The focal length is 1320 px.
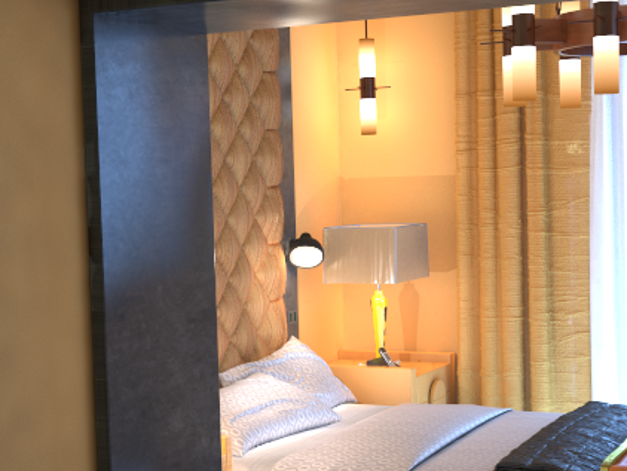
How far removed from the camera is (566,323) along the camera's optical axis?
704 centimetres

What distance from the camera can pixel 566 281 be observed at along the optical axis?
23.1 feet

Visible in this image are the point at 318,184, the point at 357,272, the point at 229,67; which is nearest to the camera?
the point at 229,67

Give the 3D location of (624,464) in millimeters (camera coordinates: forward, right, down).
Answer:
(4797, 1135, 835)

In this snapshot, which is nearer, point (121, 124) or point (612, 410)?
point (121, 124)

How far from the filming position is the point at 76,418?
332 cm

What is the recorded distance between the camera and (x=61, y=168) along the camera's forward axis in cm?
328

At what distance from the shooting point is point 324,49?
7.56m

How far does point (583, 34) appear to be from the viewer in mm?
4901

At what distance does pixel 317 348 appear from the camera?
743 centimetres

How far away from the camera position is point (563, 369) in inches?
278

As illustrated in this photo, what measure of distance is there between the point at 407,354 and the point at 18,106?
15.2 ft

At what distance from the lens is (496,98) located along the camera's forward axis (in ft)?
23.2

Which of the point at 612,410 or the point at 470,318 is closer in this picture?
the point at 612,410

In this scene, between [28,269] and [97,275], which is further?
[97,275]

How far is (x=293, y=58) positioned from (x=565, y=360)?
2.19 meters

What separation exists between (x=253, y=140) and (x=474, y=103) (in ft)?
4.45

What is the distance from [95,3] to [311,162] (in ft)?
13.4

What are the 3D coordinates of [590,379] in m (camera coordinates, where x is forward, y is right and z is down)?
(7.01, 1.47, 0.77)

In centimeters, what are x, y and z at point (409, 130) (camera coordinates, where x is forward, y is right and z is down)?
(753, 54, -60)

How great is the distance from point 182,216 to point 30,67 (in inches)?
28.4

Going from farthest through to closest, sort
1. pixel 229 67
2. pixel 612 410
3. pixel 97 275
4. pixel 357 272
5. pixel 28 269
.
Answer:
pixel 357 272, pixel 229 67, pixel 612 410, pixel 97 275, pixel 28 269

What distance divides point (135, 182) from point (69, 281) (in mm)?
362
